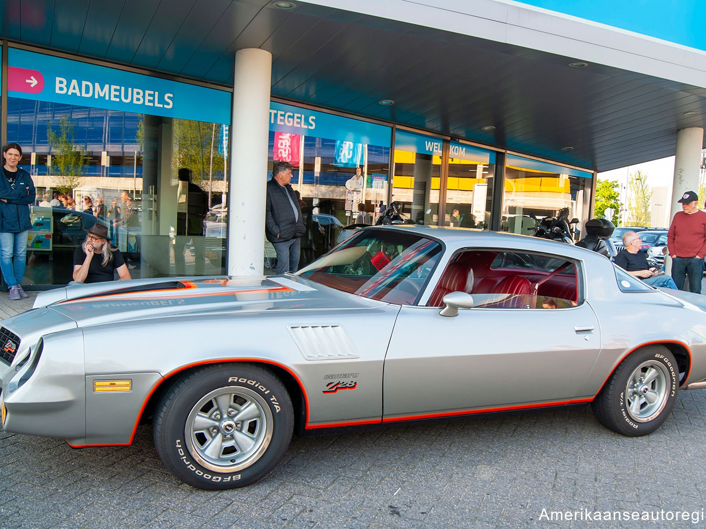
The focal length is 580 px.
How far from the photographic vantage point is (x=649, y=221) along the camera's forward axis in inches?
2580

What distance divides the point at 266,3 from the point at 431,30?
190 cm

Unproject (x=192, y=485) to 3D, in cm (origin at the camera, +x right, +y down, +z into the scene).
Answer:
(-80, 111, 290)

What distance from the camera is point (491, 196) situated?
15.1 meters

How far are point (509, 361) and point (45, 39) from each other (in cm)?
742

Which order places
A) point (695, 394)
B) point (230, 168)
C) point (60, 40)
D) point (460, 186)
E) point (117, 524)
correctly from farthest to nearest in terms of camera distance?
point (460, 186), point (230, 168), point (60, 40), point (695, 394), point (117, 524)

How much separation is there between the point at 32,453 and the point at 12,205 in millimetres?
4997

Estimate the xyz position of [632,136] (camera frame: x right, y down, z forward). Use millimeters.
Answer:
(6092, -2781, 12484)

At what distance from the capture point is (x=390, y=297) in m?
3.52

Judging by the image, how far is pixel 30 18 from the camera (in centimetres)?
698

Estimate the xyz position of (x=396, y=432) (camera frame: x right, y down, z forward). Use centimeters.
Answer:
(30, 115, 396)

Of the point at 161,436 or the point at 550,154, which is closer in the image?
the point at 161,436

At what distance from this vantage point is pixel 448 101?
10141 mm

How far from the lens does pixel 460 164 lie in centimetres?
1399

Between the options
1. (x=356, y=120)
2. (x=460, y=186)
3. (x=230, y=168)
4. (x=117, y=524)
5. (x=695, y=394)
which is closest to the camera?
(x=117, y=524)

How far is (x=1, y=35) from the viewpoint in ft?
25.0

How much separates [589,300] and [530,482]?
1373 millimetres

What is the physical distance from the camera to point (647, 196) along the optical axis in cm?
6379

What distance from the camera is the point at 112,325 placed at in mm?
2835

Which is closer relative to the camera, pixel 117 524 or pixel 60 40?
pixel 117 524

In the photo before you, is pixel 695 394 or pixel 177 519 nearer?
pixel 177 519

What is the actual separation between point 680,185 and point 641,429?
380 inches

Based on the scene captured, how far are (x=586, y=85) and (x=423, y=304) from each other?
666 centimetres
